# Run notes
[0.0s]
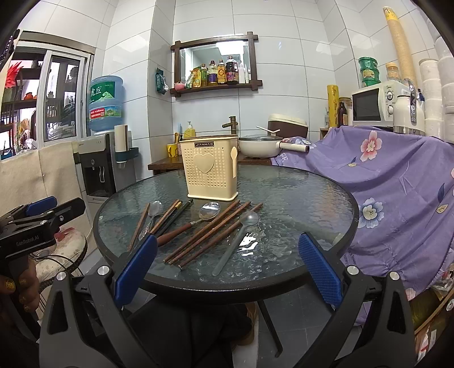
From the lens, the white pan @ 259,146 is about 99.3 cm away.
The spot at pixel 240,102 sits 135.1 cm from the camera.
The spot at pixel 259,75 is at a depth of 125.8 cm.
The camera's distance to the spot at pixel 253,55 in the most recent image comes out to 118.0 cm.
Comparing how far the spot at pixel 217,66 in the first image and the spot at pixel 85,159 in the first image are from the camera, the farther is the spot at pixel 217,66 in the first image.
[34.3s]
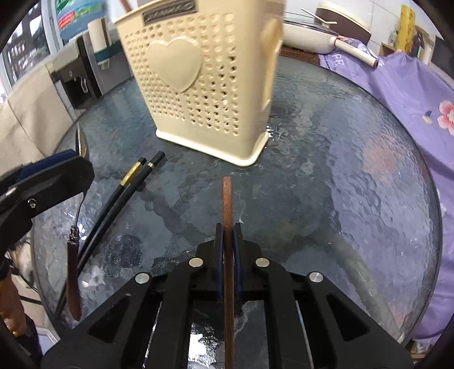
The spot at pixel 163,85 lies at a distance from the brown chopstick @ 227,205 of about 11.9 cm.
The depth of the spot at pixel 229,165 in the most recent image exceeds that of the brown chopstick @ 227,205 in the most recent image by 4.8 cm.
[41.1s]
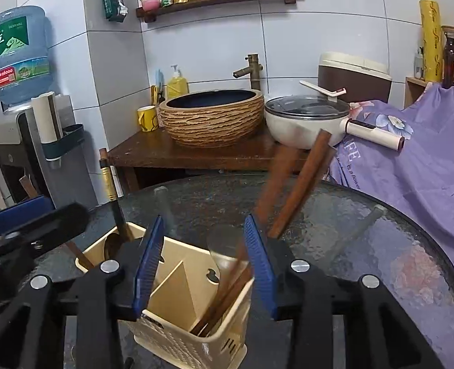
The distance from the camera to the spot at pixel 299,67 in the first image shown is 118.1 cm.
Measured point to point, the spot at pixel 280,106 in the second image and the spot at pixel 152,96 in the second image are 18.3 cm apart.
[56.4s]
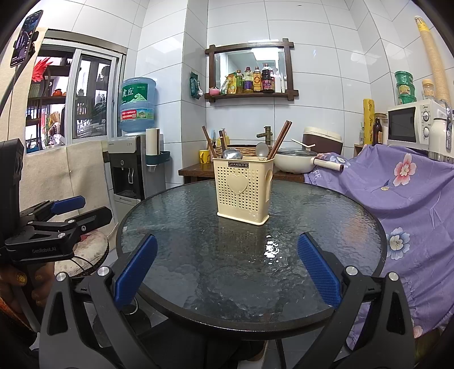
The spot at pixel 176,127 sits 114.6 cm from the camera.
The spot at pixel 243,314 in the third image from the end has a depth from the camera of 10.0 cm.
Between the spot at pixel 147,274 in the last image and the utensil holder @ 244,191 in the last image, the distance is 27.6 cm.
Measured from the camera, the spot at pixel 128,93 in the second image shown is 31.8 cm away.
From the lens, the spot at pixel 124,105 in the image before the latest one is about 96.3 cm away.
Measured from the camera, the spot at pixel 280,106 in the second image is 23.9 cm away.
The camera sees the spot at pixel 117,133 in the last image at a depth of 115.4 cm.
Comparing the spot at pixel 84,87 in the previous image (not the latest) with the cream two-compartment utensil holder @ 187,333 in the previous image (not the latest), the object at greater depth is the spot at pixel 84,87 in the previous image (not the latest).
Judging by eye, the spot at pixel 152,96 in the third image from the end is 15.3 cm from the camera.
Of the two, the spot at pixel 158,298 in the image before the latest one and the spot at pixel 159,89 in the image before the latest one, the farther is the spot at pixel 159,89 in the image before the latest one.
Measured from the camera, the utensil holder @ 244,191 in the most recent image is 41.1 cm away.
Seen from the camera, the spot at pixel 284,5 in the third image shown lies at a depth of 83.2 cm.
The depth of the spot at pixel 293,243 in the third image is 40.7 cm.
